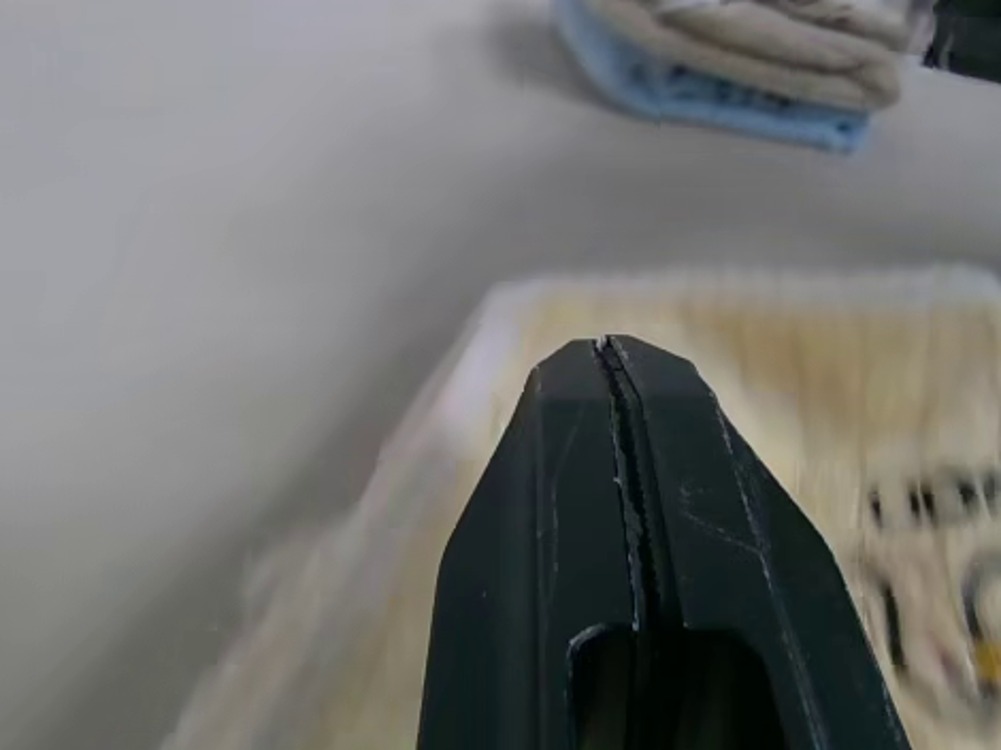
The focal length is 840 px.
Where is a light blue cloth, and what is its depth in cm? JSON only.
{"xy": [667, 92], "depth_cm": 39.9}
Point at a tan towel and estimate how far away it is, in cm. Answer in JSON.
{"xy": [887, 395], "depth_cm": 15.5}
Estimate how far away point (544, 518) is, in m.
0.063
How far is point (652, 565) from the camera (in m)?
0.062
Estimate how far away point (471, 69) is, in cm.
40.8
